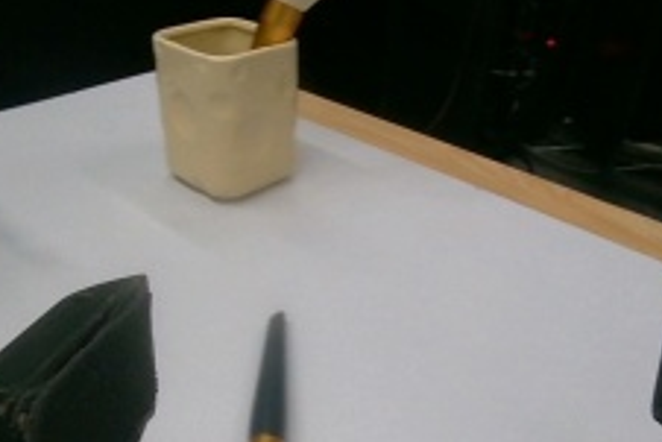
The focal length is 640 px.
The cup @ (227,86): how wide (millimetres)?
About 94 millimetres across.

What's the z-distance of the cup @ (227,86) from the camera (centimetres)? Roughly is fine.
The camera is 42 centimetres from the cup @ (227,86).

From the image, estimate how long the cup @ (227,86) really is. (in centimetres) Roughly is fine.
Looks like 14 centimetres.

